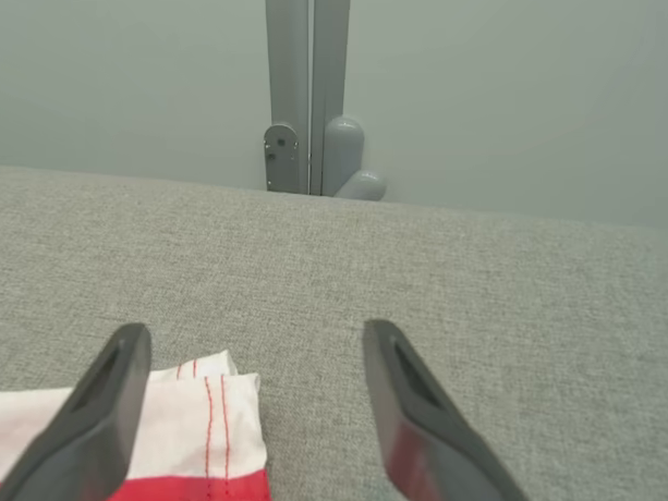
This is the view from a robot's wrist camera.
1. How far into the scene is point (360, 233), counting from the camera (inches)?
about 9.1 inches
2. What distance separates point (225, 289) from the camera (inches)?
about 7.8 inches
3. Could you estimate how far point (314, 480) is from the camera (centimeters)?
about 14.6 centimeters
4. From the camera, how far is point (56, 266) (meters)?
about 0.202 meters
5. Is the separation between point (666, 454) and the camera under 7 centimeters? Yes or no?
no
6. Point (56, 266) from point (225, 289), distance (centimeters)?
about 7.2 centimeters
